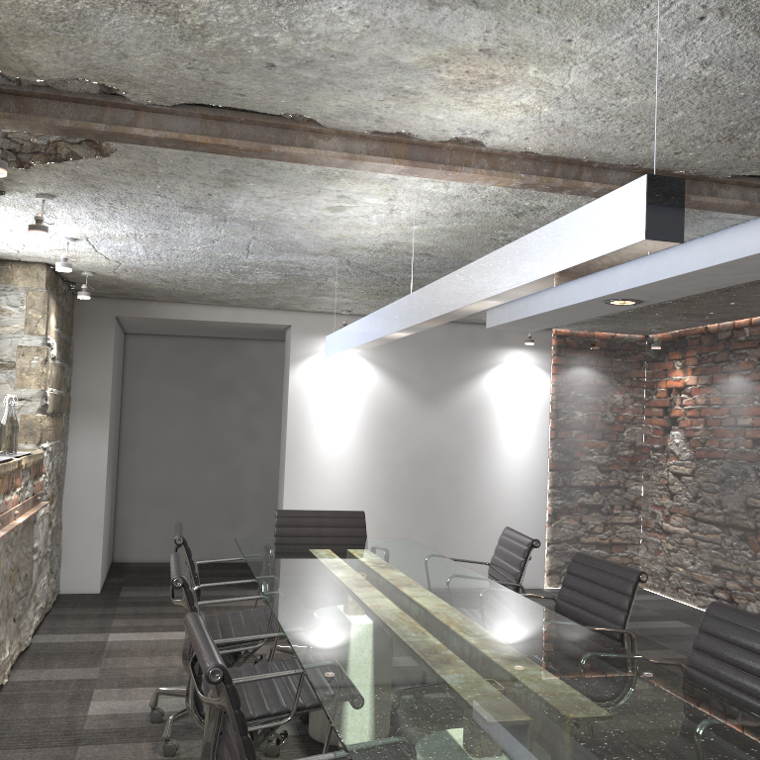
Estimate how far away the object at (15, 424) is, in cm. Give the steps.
Edge pixels: (14, 396), (14, 453)
True size ≈ 28.9 cm
Apparent size = 453 - 396 = 57 px
Focal length ≈ 880 px
Distance = focal length · true size / apparent size = 880 · 28.9 / 57 = 446.2 cm
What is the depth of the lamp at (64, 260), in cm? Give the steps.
Edge pixels: (68, 236), (63, 273)
True size ≈ 18.3 cm
Apparent size = √((68 - 63)² + (273 - 236)²) = 37 px
Distance = focal length · true size / apparent size = 880 · 18.3 / 37 = 435.2 cm
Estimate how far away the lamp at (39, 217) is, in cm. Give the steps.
Edge pixels: (46, 192), (37, 233)
True size ≈ 16.6 cm
Apparent size = √((46 - 37)² + (233 - 192)²) = 42 px
Distance = focal length · true size / apparent size = 880 · 16.6 / 42 = 347.8 cm
